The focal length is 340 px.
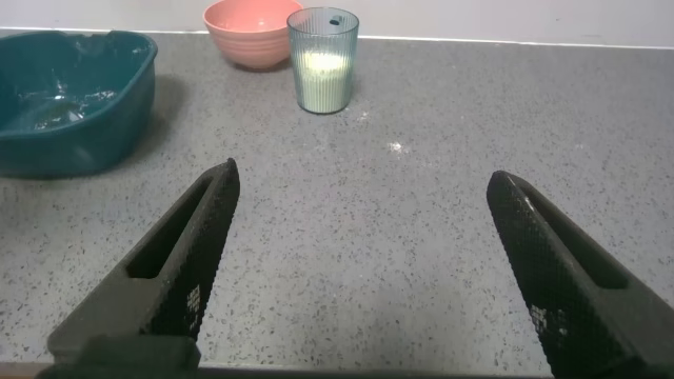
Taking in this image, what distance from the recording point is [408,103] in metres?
0.475

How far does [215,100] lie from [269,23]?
179 mm

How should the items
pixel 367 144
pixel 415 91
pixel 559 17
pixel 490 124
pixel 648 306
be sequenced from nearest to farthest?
pixel 648 306 → pixel 367 144 → pixel 490 124 → pixel 415 91 → pixel 559 17

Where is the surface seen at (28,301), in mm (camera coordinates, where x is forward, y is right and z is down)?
(270, -244, 86)

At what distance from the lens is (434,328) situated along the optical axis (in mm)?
262

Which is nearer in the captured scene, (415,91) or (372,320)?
(372,320)

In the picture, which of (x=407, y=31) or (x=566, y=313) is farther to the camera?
(x=407, y=31)

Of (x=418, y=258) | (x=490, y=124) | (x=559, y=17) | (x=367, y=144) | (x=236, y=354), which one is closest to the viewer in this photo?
(x=236, y=354)

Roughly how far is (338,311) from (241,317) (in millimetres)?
76

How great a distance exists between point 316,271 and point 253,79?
0.338 metres

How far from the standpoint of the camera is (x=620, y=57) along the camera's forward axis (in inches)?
23.26

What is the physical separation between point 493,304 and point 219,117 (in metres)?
0.377

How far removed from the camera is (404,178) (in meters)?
0.375

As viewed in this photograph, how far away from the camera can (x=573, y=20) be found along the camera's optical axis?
590 millimetres

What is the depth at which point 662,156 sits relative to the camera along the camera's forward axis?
0.409 metres

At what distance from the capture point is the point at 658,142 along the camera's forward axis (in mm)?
427

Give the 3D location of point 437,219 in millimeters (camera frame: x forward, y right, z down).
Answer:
(336, 101, 26)

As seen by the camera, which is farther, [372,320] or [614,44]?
[614,44]

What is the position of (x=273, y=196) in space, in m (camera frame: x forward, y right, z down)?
(0.352, -0.063, 0.003)

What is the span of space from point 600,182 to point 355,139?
0.915 feet

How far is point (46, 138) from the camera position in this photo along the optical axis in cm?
29.6

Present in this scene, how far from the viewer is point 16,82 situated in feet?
1.364

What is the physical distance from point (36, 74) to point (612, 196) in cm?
69.4
